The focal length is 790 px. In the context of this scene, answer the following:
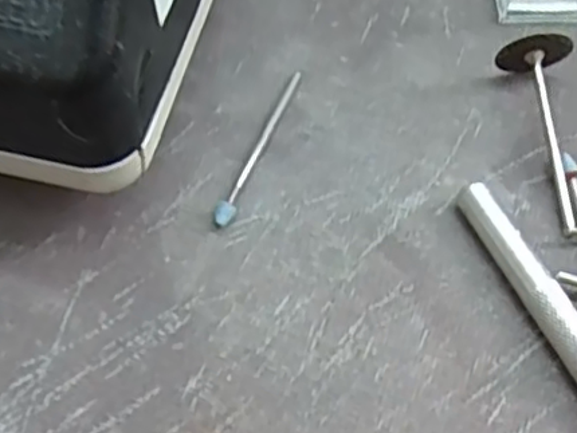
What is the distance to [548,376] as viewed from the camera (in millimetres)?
161

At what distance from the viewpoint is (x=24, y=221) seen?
174 mm

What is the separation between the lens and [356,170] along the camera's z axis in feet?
0.60

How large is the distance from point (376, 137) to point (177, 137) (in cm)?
4.7

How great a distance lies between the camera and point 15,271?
16.8 centimetres

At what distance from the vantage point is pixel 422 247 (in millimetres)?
174

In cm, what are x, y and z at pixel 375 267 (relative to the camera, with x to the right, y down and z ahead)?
(1.9, 1.1, 17.1)

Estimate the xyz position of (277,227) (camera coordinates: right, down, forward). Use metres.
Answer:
(-0.003, 0.002, 0.175)

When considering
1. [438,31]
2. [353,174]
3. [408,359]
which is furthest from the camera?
[438,31]

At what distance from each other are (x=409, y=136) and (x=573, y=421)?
7.3 cm

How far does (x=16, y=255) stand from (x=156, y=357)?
0.129 feet

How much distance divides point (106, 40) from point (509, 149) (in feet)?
0.33

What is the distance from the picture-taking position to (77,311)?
0.16m

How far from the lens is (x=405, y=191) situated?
180 millimetres

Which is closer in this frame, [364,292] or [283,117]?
[364,292]

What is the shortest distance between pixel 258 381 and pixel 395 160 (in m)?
0.06

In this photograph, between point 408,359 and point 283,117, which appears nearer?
point 408,359

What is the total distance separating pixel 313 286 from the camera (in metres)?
0.17

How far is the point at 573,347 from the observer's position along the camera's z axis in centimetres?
15.6

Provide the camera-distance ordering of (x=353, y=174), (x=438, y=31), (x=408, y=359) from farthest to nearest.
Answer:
(x=438, y=31)
(x=353, y=174)
(x=408, y=359)

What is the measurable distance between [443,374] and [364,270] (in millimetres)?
28

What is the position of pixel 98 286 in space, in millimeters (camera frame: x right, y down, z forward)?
(-41, 15, 167)

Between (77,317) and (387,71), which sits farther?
(387,71)
